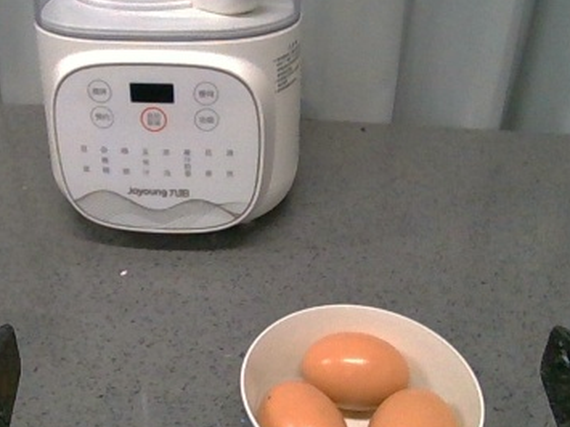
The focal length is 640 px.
1. Please estimate how far the surface at (127, 236) lies from the surface at (461, 222). (Unit: centimeters)
My estimate is 27.7 centimetres.
2. Please tell me the depth of the surface at (392, 121) as seen from the camera. (Unit: centimeters)
74.9 centimetres or so.
3. The surface at (349, 191) vs the surface at (225, 313), which is nearer the lens?
The surface at (225, 313).
4. Which is closer to where the photo was taken from, the surface at (129, 207) or the surface at (461, 222)?
That would be the surface at (129, 207).
